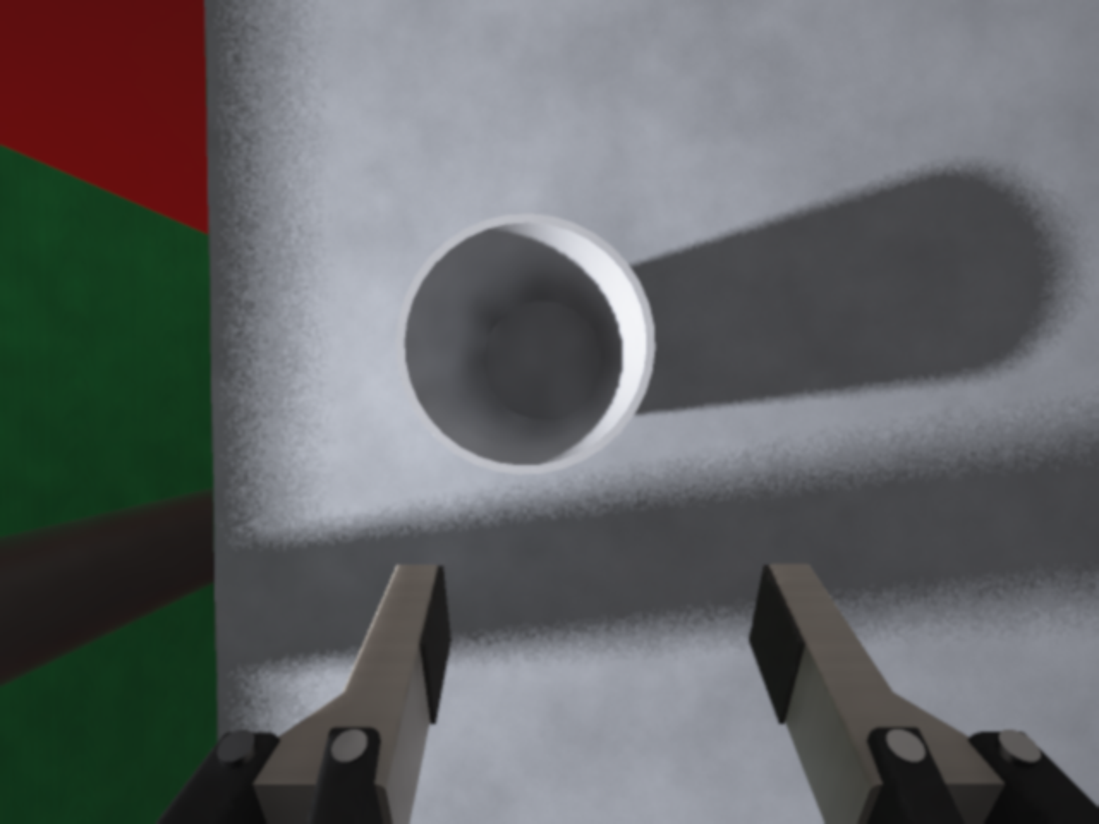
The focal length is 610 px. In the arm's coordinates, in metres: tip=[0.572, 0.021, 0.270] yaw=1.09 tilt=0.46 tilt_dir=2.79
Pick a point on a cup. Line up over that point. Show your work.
Cup: pixel (524, 344)
Spot straight below the gripper: (594, 484)
Offset right in the picture ≈ -0.033 m
Offset up in the picture ≈ 0.067 m
Picture right, in the arm's axes = (cos(yaw), sin(yaw)) = (cos(1.09), sin(1.09)) = (0.462, 0.887)
Picture up, in the arm's axes = (-sin(yaw), cos(yaw)) = (-0.887, 0.462)
Move = offset right × picture right + offset up × picture up = -0.033 × (0.462, 0.887) + 0.067 × (-0.887, 0.462) = (-0.075, 0.002) m
Goal = tip + move = (0.572, 0.021) + (-0.075, 0.002) = (0.497, 0.023) m
Distance to move = √((-0.075)² + 0.002²) = 0.075 m
Already lined up (within 0.02 m)? 0.075 ≥ 0.02, so no
